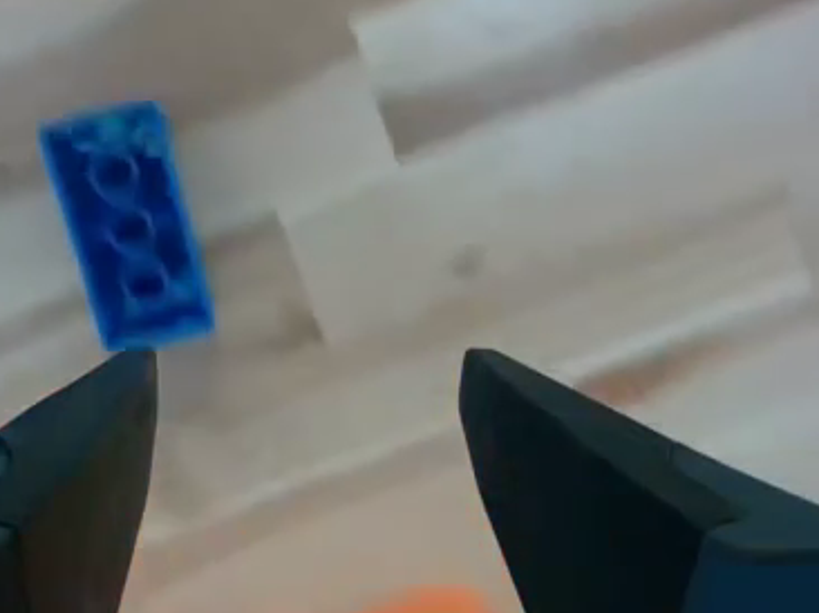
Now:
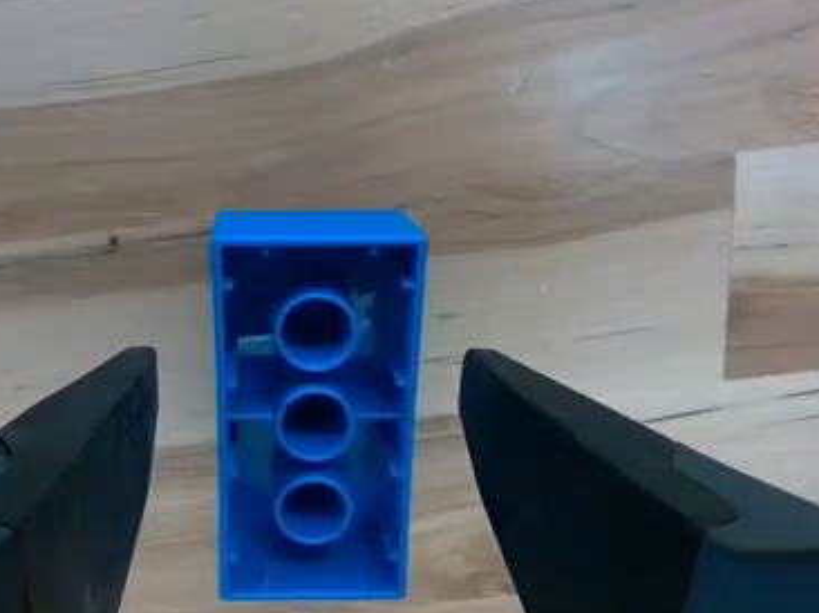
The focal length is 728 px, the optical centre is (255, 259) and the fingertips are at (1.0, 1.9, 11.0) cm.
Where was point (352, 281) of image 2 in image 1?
[125, 143]
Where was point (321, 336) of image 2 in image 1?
[118, 180]
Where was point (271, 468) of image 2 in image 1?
[115, 271]
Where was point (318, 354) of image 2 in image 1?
[120, 192]
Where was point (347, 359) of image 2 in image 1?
[136, 188]
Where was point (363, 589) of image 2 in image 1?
[186, 331]
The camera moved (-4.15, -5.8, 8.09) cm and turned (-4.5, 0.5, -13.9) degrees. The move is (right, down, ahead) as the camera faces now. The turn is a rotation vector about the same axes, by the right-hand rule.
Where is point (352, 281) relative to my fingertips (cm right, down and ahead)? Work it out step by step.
Same point in image 1: (125, 143)
Lens distortion: small
Corrected for the turn = (125, 143) rotated by (4.5, -0.5, 13.9) degrees = (155, 54)
Parallax in y = 54 - 281 = -227 px
Pixels from centre = 54 - 259 = -205 px
Depth = (focal length × move down - pixels from centre × move ahead) / parallax = (728 × (-5.8) - (-205) × 8.09) / (-227) = (-4222.4 - (-1658.45)) / (-227) = -2563.95 / (-227) = 11.3 cm
Right of the camera = (x - centre x) × depth / focal length = (352 - 255) × 11.3 / 728 = 1.5 cm
Down from the camera = (y - centre y) × depth / focal length = (281 - 259) × 11.3 / 728 = 0.3 cm
Offset = (right, down, depth) - fingertips = (1.5, 0.3, 11.3) - (1.0, 1.9, 11.0) = (0.5, -1.6, 0.3) cm
If I closed now, would that point be between the fingertips? maybe
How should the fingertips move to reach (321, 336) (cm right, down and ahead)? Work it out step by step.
Same point in image 1: (118, 180)
Lens distortion: small
Corrected for the turn = (118, 180) rotated by (4.5, -0.5, 13.9) degrees = (140, 90)
Parallax in y = 90 - 336 = -246 px
Pixels from centre = 90 - 259 = -169 px
Depth = (focal length × move down - pixels from centre × move ahead) / parallax = (728 × (-5.8) - (-169) × 8.09) / (-246) = (-4222.4 - (-1367.21)) / (-246) = -2855.19 / (-246) = 11.6 cm
Right of the camera = (x - centre x) × depth / focal length = (321 - 255) × 11.6 / 728 = 1.1 cm
Down from the camera = (y - centre y) × depth / focal length = (336 - 259) × 11.6 / 728 = 1.2 cm
Offset = (right, down, depth) - fingertips = (1.1, 1.2, 11.6) - (1.0, 1.9, 11.0) = (0.1, -0.7, 0.6) cm
If I closed now, would that point be between the fingertips? maybe
